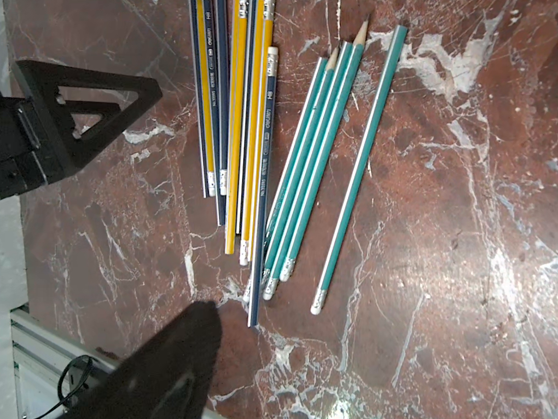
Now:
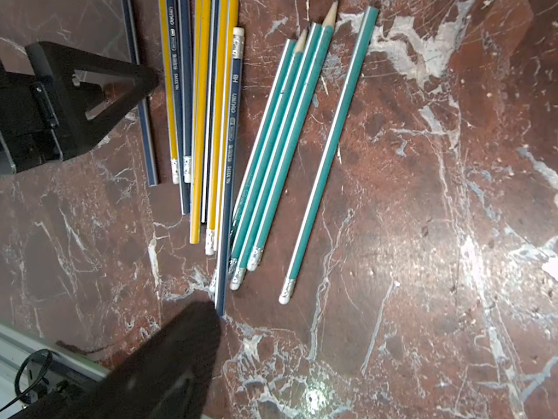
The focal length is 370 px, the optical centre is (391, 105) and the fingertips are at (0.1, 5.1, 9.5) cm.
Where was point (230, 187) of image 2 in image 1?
[264, 199]
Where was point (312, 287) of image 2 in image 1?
[342, 298]
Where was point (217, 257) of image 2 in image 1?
[251, 268]
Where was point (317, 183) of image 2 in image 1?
[347, 196]
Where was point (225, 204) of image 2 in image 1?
[259, 216]
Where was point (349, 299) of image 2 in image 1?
[380, 311]
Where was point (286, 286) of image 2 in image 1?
[318, 296]
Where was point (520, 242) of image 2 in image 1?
[551, 255]
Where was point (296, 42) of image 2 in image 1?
[327, 60]
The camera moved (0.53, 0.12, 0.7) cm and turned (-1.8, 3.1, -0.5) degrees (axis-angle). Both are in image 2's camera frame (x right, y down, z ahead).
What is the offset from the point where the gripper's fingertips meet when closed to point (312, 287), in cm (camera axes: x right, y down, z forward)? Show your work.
Same point in image 1: (342, 298)
Lens distortion: small
Without the rotation = (342, 298) rotated by (1.8, -3.1, 0.5) degrees = (321, 285)
Disparity in x = 321 − 312 = 9 px, too small to triangulate
Depth ≈ 24.1 cm
Right of the camera ≈ -5.2 cm
Down from the camera ≈ 11.0 cm
Offset = (right, down, depth) − fingertips = (-5.2, 11.0, 24.1) − (0.1, 5.1, 9.5) = (-5.3, 5.9, 14.6) cm
Between the fingers? no
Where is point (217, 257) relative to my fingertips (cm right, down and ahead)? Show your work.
Same point in image 1: (251, 268)
Lens distortion: small, but non-square pixels can throw off triangulation
Depth ≈ 25.9 cm
Right of the camera ≈ -12.2 cm
Down from the camera ≈ 9.9 cm
Offset = (right, down, depth) − fingertips = (-12.2, 9.9, 25.9) − (0.1, 5.1, 9.5) = (-12.3, 4.8, 16.4) cm
Between the fingers? no
